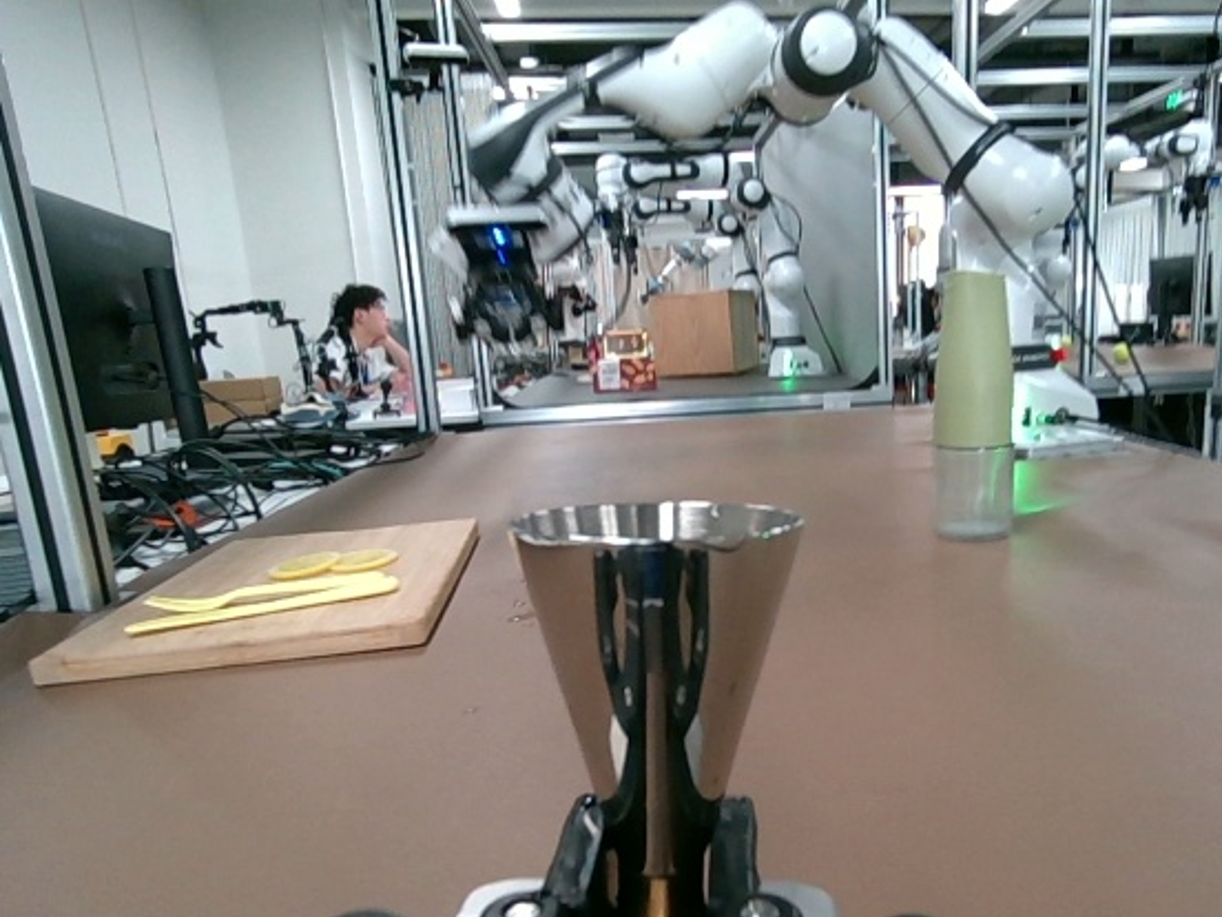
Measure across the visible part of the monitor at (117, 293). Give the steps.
Actual size ≈ 30.8 cm
Endpoints: (101, 212), (144, 422)
Apparent size = √((144 − 101)² + (422 − 212)²) = 214 px
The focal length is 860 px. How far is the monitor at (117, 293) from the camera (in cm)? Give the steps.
Distance = focal length × actual size / apparent size = 860 × 30.8 / 214 = 123.8 cm
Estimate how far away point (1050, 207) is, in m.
1.031
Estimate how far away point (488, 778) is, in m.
0.397
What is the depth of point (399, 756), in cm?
42.4
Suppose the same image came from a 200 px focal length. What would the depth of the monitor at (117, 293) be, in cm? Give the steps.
Distance = focal length × actual size / apparent size = 200 × 30.8 / 214 = 28.8 cm
